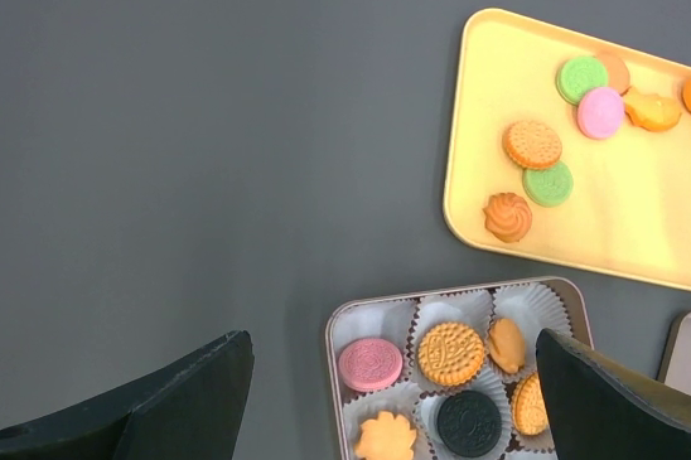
> Tell me how far into the scene the black cookie seen at (468, 417) sits, measured from the camera. (Unit: millimeters)
approx. 350 mm
> Tell me how far into the scene the pink cookie seen at (600, 114) sits, measured from the camera. (Unit: millimeters)
approx. 433 mm
> Tell me how far into the scene the orange swirl sits, measured from the camera. (Unit: millimeters)
approx. 396 mm
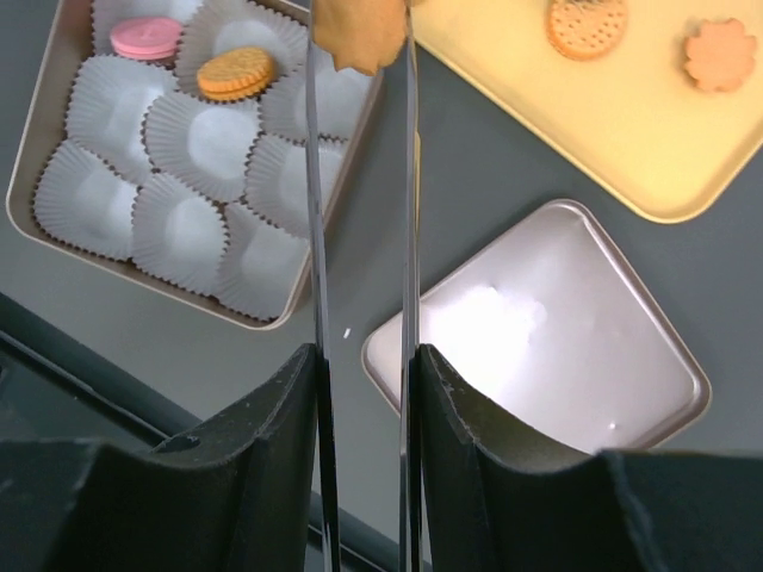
> Tell me how far into the scene the orange tray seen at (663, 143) sits, measured from the camera. (Unit: millimeters)
approx. 307 mm
> Tell me how far into the scene the pink cookie seen at (138, 38) sits, measured from the camera. (Unit: millimeters)
approx. 287 mm
> Tell me how far into the scene the orange cookie seen at (587, 29) sits, measured from the camera. (Unit: millimeters)
approx. 290 mm
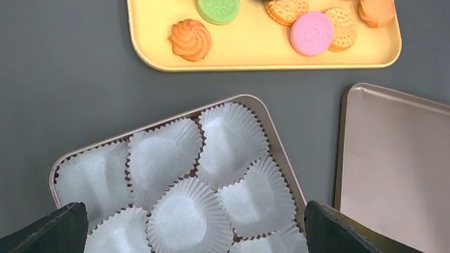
> Tell me how far into the scene the green cookie seen at (218, 7) sits, measured from the camera. (Unit: millimeters)
approx. 365 mm
> Tell me how far into the scene the pink cookie seen at (310, 36) sits, measured from the camera. (Unit: millimeters)
approx. 384 mm
> Tell me how far into the scene the yellow tray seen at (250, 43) sits, measured from the camera. (Unit: millimeters)
approx. 379 mm
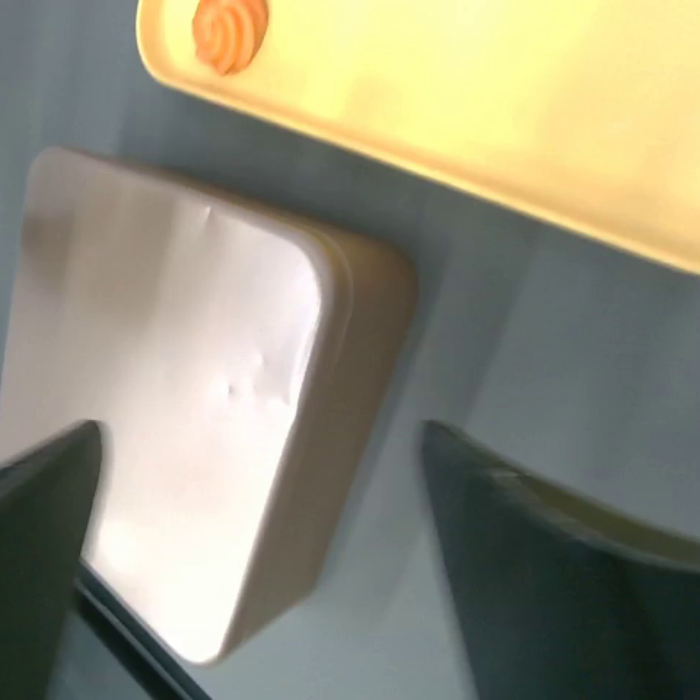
> Tell me how far into the scene the yellow tray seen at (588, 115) sits, measured from the camera. (Unit: millimeters)
approx. 184 mm
